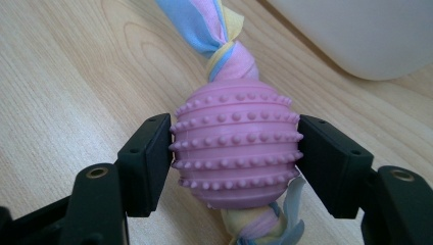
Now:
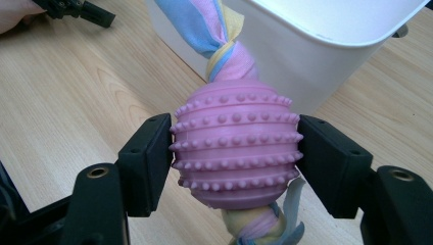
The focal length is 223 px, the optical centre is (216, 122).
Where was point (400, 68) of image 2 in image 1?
out of view
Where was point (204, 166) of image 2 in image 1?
moved
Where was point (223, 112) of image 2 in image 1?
moved
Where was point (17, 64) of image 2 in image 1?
out of view
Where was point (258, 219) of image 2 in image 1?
moved
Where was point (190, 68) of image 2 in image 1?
out of view
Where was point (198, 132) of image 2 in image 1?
moved
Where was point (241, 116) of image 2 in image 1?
moved
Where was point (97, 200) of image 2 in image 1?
on the gripper
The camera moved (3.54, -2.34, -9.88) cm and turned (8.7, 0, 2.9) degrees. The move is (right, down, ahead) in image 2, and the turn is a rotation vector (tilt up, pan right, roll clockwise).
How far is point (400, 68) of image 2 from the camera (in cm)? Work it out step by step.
Match in image 1: out of view, so can't triangulate
Estimated depth: about 30.6 cm
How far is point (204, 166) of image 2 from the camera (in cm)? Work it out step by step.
Match in image 1: it moved, so can't triangulate
Estimated depth: about 7.4 cm
